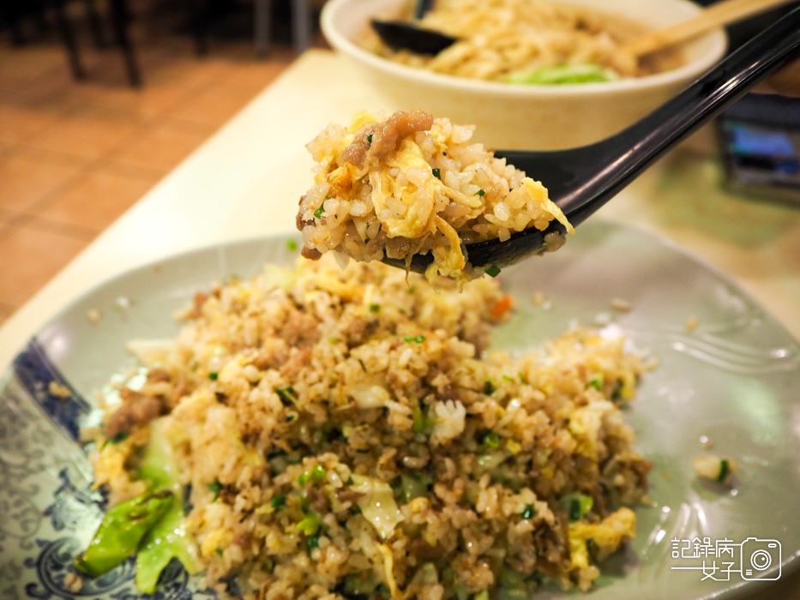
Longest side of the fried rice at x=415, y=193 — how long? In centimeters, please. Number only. 6.3
